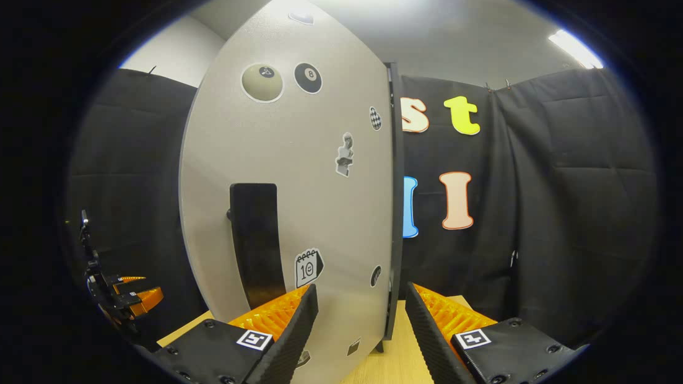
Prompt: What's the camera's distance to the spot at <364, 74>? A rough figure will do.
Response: The camera is 12in from the spot at <364, 74>.

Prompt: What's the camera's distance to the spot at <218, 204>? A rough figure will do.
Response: The camera is 5in from the spot at <218, 204>.

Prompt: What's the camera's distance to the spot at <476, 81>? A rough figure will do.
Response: The camera is 37in from the spot at <476, 81>.

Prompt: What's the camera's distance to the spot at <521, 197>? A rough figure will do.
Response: The camera is 28in from the spot at <521, 197>.

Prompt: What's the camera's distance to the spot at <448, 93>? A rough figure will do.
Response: The camera is 37in from the spot at <448, 93>.

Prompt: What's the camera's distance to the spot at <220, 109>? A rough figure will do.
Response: The camera is 5in from the spot at <220, 109>.

